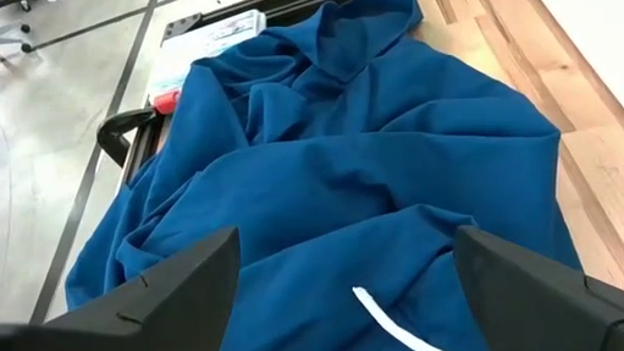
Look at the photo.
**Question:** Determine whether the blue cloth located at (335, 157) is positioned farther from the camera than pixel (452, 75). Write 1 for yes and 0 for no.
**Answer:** 0

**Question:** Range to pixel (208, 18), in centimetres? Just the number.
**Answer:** 58.2

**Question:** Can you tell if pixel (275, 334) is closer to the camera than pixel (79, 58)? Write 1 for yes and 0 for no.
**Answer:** 1

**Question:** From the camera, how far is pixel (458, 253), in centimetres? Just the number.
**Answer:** 10.5

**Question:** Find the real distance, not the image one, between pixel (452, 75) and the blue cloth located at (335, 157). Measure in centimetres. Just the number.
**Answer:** 16.5

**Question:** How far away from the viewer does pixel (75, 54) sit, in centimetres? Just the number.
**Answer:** 280.9

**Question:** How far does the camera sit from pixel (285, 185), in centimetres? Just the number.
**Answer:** 24.9

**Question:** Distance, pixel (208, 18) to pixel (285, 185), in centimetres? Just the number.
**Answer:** 43.1

